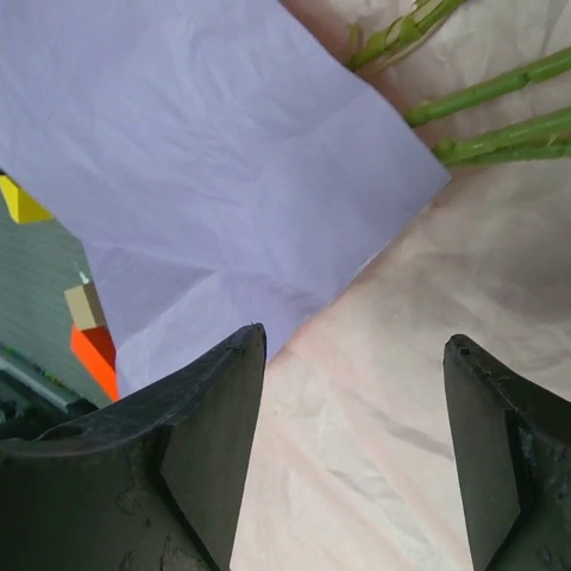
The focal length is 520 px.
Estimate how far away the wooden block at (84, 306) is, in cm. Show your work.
Physical size ≈ 2.5 cm
Edge pixels: (77, 286), (92, 328)
Size in pixels = √((92 − 77)² + (328 − 286)²) = 45 px
Depth = focal length × physical size / size in pixels = 520 × 2.5 / 45 = 28.9 cm
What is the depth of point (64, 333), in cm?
36.7
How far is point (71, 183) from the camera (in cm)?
20.7
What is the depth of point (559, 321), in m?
0.15
